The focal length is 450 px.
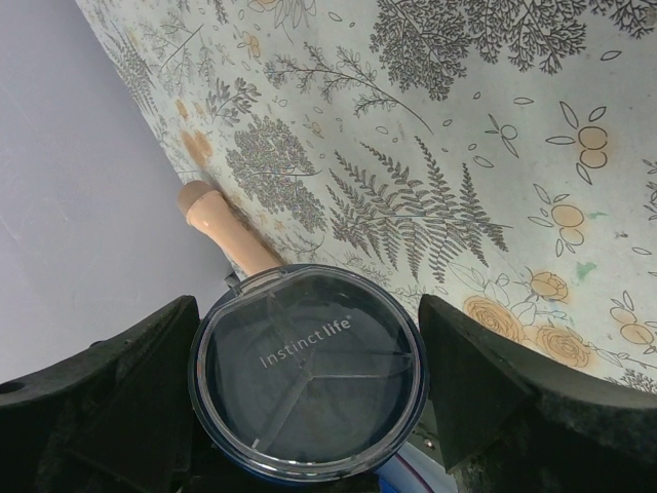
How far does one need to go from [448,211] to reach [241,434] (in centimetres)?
15.9

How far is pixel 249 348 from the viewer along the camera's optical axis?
0.438 ft

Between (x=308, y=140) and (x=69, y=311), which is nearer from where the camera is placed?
(x=308, y=140)

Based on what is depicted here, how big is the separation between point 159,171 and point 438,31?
1.881ft

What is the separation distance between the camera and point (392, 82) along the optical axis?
8.34 inches

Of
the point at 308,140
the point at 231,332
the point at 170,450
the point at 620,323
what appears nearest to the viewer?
the point at 170,450

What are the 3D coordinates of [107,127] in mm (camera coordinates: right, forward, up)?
(-312, 612, 167)

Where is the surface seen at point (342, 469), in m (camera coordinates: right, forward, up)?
(0.003, 0.114, -0.058)

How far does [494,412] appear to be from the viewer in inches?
3.46

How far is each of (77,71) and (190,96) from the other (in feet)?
0.948

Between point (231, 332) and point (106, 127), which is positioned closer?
point (231, 332)

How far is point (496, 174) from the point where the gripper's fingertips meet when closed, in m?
0.107

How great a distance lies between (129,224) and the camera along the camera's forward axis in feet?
2.143

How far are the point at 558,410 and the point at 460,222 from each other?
17.6cm

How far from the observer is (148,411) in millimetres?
99

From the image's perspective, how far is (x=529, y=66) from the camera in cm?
15.9

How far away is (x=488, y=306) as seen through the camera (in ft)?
0.842

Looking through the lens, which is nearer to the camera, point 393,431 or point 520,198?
point 393,431

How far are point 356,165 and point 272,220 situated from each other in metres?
0.174

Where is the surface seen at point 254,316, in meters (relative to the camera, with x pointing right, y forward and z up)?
(-0.023, 0.138, -0.022)

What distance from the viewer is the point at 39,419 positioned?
6.0 centimetres

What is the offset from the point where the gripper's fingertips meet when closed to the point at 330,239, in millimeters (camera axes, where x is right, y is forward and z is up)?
(7, 211, 25)

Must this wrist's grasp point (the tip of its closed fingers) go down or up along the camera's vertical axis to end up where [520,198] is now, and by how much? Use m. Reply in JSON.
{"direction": "up", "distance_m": 0.041}

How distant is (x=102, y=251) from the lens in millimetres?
637

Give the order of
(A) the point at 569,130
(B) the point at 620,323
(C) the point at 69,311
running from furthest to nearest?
(C) the point at 69,311, (B) the point at 620,323, (A) the point at 569,130

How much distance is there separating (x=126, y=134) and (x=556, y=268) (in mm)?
605

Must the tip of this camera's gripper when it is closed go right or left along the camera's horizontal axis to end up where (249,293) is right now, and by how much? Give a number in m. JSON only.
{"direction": "left", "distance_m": 0.019}
